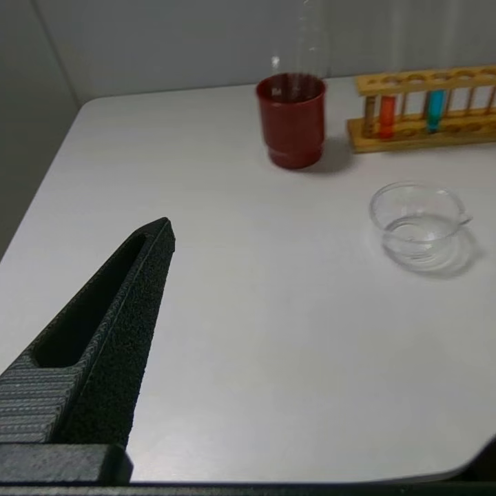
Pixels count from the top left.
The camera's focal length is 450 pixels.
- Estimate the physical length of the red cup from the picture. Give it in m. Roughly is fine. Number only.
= 0.11
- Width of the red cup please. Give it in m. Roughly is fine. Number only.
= 0.07
